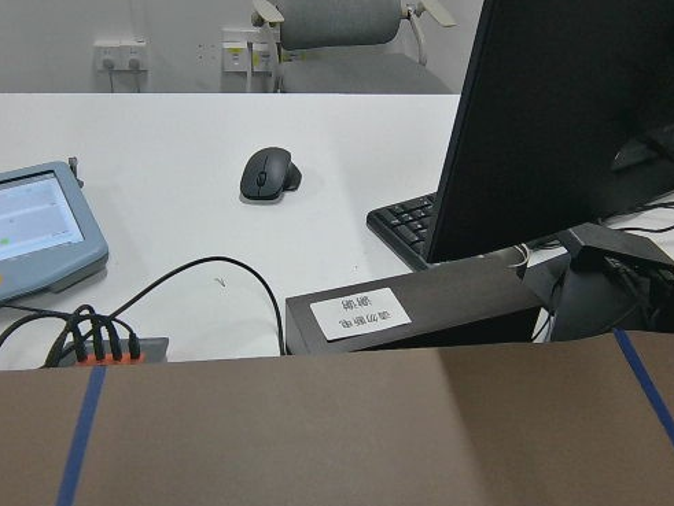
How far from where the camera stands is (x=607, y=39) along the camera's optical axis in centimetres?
43.4

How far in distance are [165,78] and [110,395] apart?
6.701 ft

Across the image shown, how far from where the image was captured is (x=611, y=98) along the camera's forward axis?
18.78 inches

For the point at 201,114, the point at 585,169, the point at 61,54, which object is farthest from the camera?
the point at 61,54

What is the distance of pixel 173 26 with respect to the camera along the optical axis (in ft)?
7.178

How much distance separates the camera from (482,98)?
418 millimetres

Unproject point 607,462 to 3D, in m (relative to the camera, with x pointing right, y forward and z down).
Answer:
(0.178, 0.414, 0.138)

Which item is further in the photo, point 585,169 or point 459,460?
point 585,169

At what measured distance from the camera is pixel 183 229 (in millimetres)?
766

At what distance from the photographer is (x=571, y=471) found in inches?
16.08

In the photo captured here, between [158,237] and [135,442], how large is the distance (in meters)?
0.373

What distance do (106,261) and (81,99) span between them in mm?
443

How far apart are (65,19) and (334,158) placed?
5.394ft

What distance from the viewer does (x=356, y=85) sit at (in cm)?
186.6

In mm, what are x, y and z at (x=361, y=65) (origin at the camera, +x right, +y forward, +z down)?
(78, 1986, -590)

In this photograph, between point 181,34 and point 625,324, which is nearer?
point 625,324

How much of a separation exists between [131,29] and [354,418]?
207.5 cm

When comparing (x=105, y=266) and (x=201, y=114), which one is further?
(x=201, y=114)

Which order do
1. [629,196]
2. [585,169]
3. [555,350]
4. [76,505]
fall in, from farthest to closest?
[629,196], [585,169], [555,350], [76,505]

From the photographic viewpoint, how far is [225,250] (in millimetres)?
737

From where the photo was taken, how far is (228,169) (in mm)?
876

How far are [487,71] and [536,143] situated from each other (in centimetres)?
9.0

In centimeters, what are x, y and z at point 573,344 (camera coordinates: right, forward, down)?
(18.6, 49.6, 7.3)
